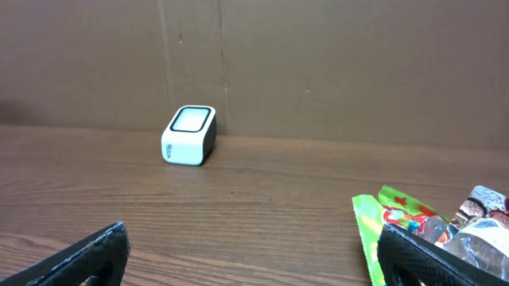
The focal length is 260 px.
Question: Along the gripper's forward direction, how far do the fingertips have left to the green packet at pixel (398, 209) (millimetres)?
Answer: roughly 185 millimetres

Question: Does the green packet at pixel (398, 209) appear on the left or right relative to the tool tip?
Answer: right

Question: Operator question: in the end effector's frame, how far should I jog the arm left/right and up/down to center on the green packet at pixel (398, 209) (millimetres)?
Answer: 181 millimetres to the right, 137 millimetres down

